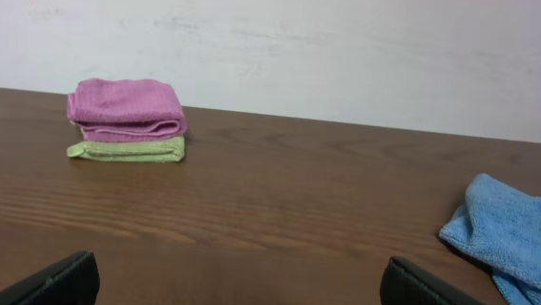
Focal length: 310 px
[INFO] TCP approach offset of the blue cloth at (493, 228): 20.3 cm
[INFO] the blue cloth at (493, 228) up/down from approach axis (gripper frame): Down: 14.5 cm
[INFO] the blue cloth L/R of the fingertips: Right
